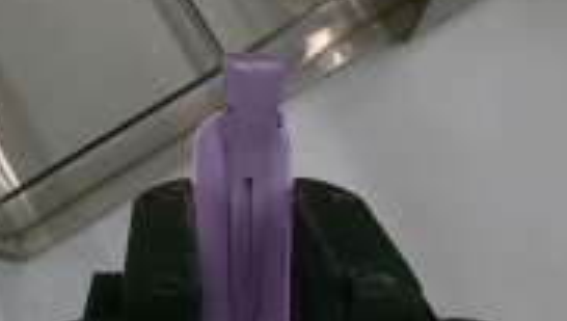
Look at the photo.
Of pixel (104, 172) and pixel (322, 232), the lower depth value goes to pixel (322, 232).
The estimated depth of pixel (484, 219) from the camera is 15.7 cm.
The estimated depth of pixel (400, 157) from the camera is 15.9 cm.
The distance from the camera to pixel (381, 300) is 7.4 cm.
From where the picture was taken, pixel (257, 141) is about 8.9 cm away.
The depth at pixel (425, 20) is 15.4 cm.
The estimated distance from pixel (257, 141) to pixel (104, 172) is 7.3 cm.
